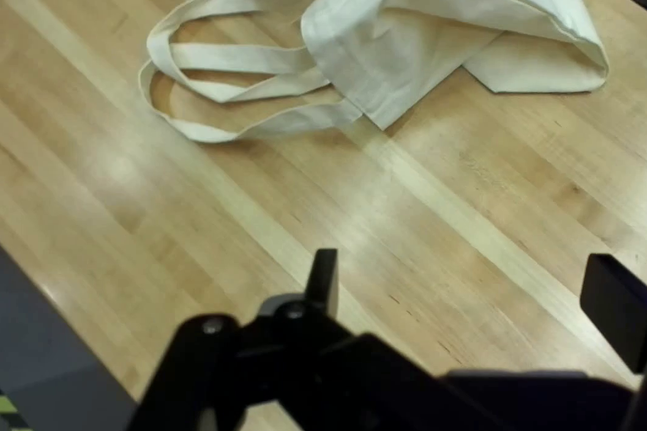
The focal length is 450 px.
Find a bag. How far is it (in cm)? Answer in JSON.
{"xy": [384, 47], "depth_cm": 36.7}
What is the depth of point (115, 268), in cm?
43.4
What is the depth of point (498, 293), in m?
0.395
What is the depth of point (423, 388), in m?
0.081
